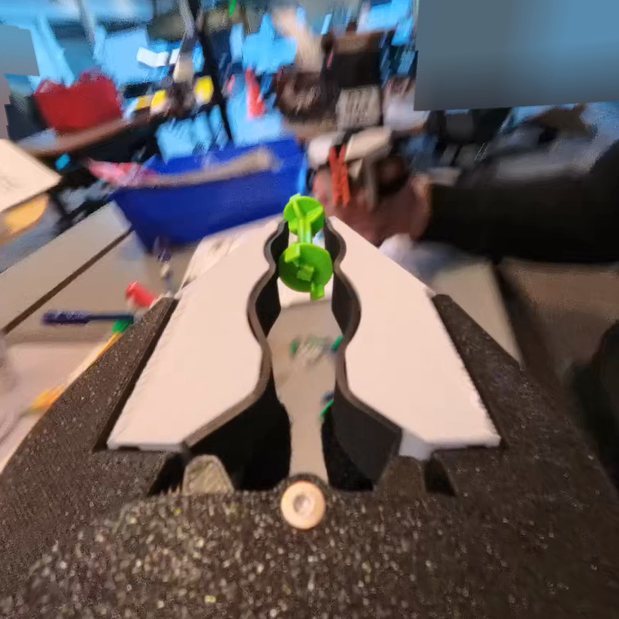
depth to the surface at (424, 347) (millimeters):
82
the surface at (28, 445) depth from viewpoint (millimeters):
66
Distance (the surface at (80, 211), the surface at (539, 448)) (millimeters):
3493
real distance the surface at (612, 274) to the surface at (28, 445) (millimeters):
1946
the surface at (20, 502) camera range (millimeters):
60
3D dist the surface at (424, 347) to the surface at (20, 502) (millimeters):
72
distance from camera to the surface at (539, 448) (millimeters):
65
